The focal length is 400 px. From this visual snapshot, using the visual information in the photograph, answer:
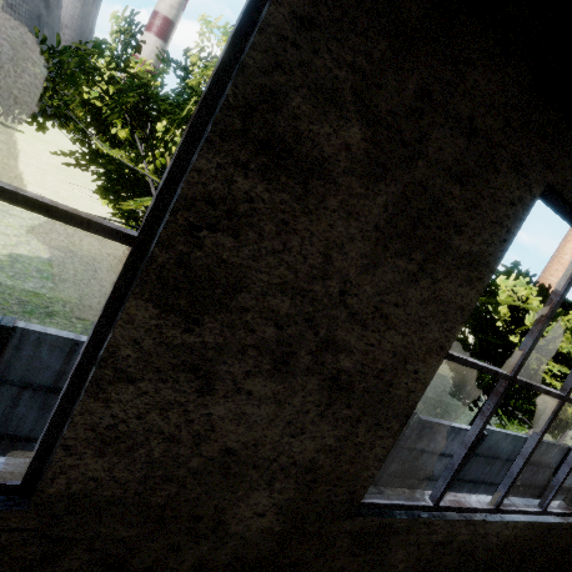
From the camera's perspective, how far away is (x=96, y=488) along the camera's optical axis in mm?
2095

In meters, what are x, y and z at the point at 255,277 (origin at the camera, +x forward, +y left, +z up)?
(1.94, 0.14, 0.04)

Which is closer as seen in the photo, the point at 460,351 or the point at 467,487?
the point at 467,487

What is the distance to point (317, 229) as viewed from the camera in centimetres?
194

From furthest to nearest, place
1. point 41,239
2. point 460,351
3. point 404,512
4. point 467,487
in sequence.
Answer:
1. point 41,239
2. point 460,351
3. point 467,487
4. point 404,512

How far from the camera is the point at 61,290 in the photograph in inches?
628

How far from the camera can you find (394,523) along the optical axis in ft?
10.3

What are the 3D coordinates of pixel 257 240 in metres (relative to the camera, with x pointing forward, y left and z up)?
(1.87, 0.12, 0.22)

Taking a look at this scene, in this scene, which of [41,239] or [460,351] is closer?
[460,351]

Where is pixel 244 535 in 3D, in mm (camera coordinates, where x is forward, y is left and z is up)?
(2586, 234, -1505)

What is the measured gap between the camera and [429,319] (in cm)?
244

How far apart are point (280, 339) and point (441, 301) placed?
1058 millimetres

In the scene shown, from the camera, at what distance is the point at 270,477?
8.13 ft

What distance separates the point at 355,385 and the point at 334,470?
25.1 inches

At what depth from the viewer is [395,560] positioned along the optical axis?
11.0ft

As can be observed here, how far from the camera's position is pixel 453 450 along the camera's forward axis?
11151mm

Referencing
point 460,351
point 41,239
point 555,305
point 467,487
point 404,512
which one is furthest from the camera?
point 41,239

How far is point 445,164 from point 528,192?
73cm

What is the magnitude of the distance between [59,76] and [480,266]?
32.0ft

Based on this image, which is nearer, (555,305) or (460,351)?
(555,305)

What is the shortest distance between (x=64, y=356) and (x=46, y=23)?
70.4 metres

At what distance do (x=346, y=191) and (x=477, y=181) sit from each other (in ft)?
2.80

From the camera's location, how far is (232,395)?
2.16 metres
